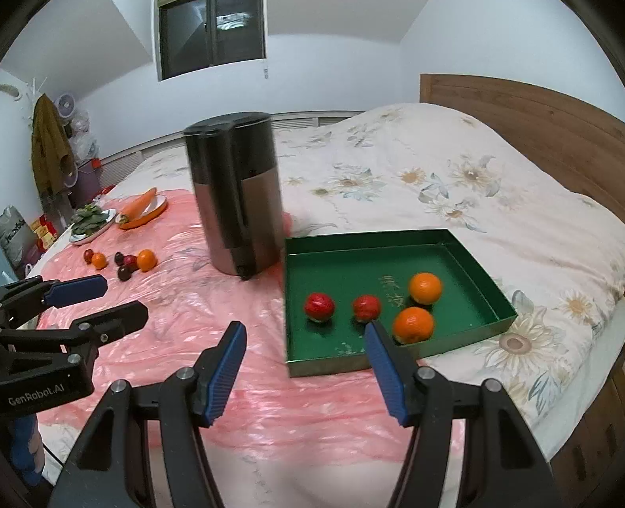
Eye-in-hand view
Is the point at (193, 277) more in the foreground than the point at (130, 110)?
=> Yes.
Is the point at (413, 188) more in the foreground than the point at (356, 408)?
=> No.
Is the point at (201, 383) more in the foreground than the point at (305, 129)?
=> Yes.
Looking at this photo, what's the depth of the point at (147, 296)?
=> Approx. 31.4 centimeters.
In the actual world, the point at (201, 383) is how far from the point at (130, 110)?
=> Approx. 244.8 centimeters.
how far apart the point at (356, 408) and the point at (413, 188)
=> Approx. 57.2 centimeters.
